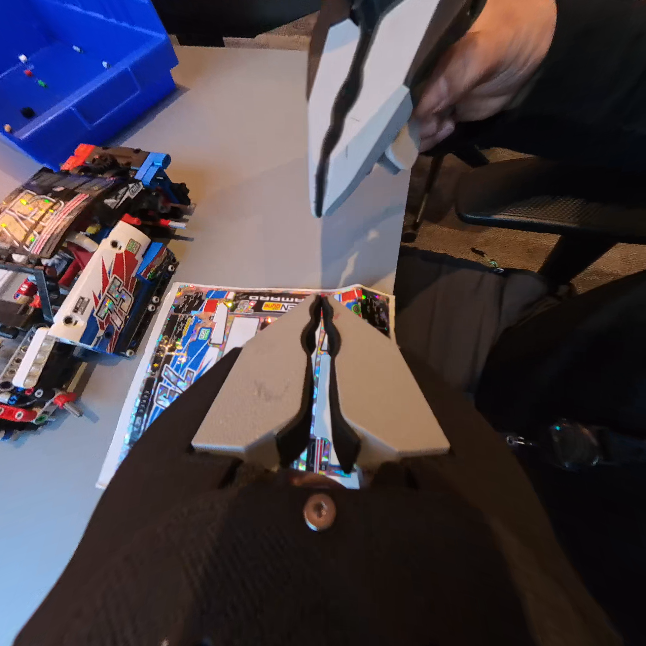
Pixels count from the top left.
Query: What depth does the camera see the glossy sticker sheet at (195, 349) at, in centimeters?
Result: 21.8 centimeters
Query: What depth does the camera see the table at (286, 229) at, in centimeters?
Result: 25.9 centimeters
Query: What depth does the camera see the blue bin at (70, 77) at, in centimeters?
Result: 38.1 centimeters
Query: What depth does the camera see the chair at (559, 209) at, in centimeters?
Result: 26.4 centimeters
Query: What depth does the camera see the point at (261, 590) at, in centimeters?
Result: 4.1 centimeters
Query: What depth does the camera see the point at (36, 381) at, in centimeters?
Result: 17.7 centimeters
